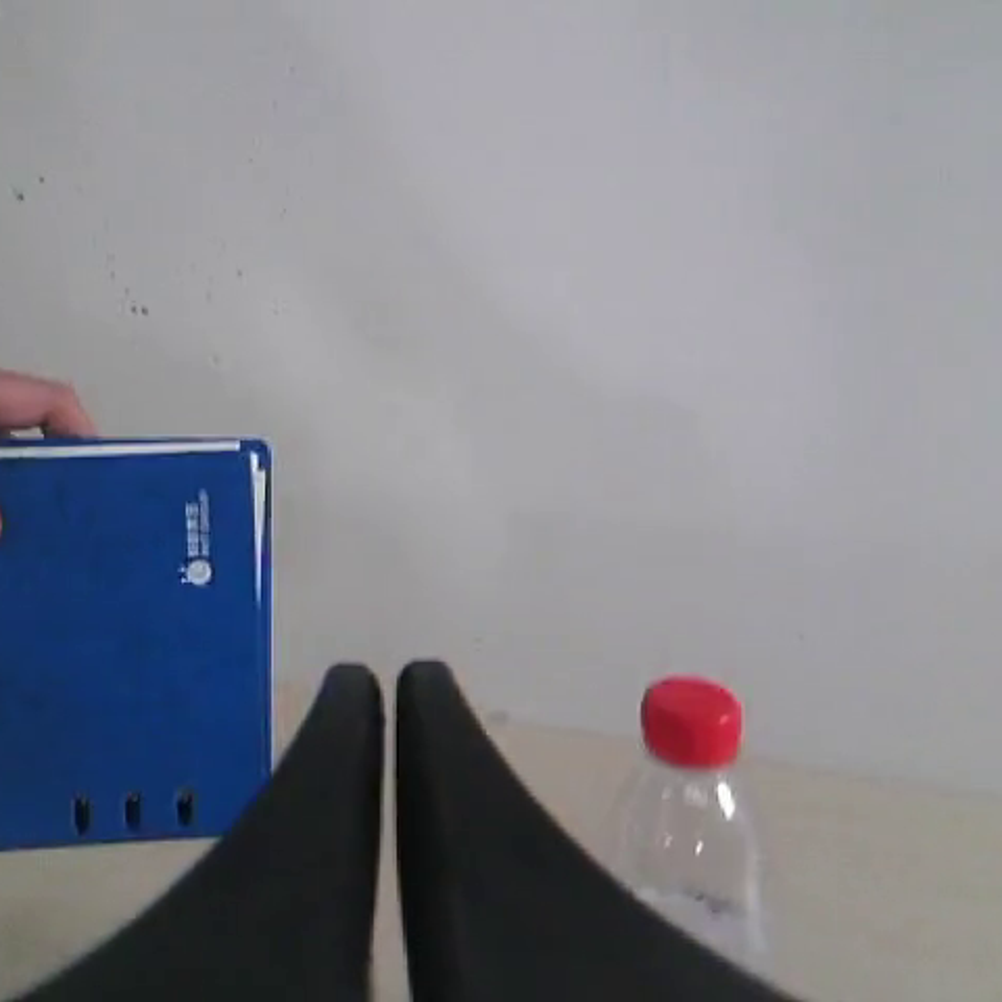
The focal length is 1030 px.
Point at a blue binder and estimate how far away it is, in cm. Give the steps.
Pixel: (61, 687)
Edges: (9, 443), (9, 848)
Apparent span = 848 - 443 = 405 px
True span ~ 13.7 cm
Distance = focal length * true span / apparent span = 1030 * 13.7 / 405 = 34.8 cm
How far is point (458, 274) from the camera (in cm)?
68.8
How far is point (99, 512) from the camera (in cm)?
35.7
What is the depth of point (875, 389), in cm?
61.9
